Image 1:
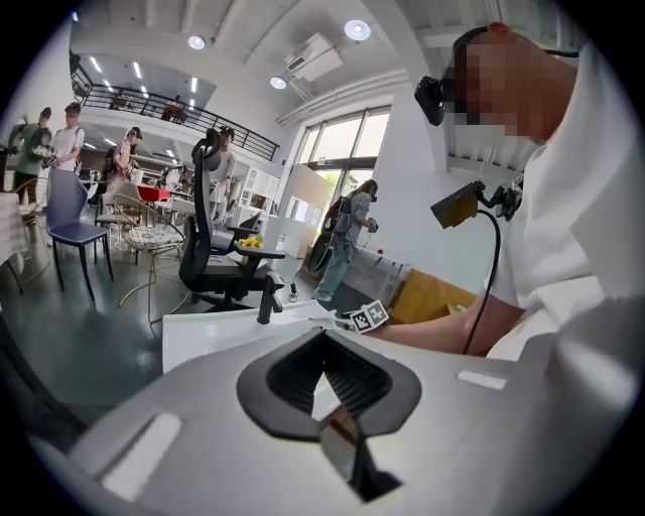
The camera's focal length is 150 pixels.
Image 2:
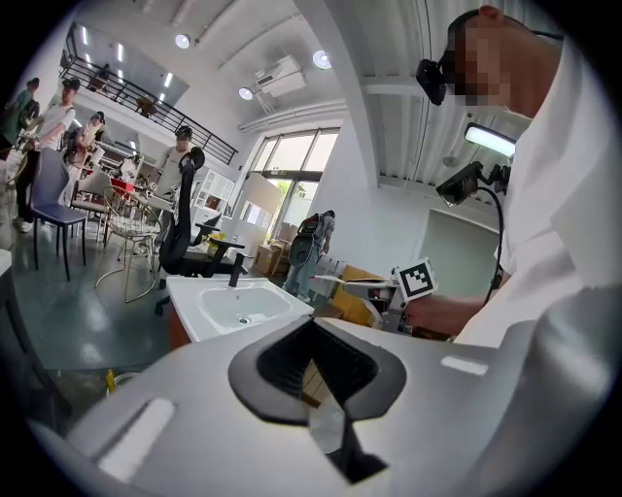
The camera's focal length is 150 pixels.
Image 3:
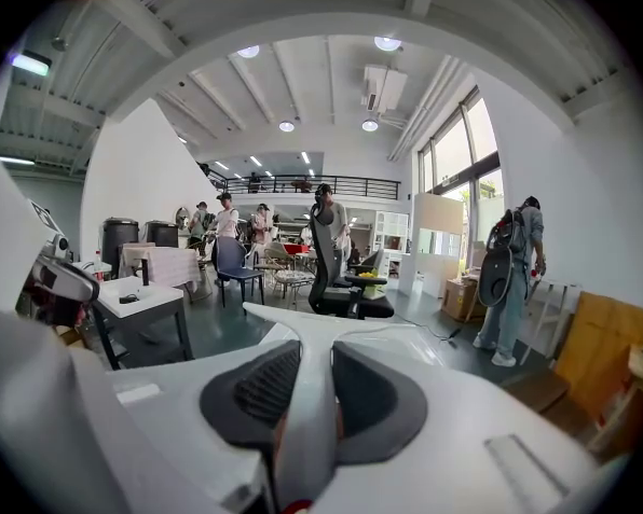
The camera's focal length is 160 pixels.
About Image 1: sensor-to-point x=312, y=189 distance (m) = 3.11
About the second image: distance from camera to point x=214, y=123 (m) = 4.00
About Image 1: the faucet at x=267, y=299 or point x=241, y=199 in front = faucet at x=267, y=299
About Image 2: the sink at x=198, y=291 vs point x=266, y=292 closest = sink at x=198, y=291
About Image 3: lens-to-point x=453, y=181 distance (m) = 3.17
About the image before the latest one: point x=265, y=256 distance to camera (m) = 2.83
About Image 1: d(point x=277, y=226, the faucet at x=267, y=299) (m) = 2.85
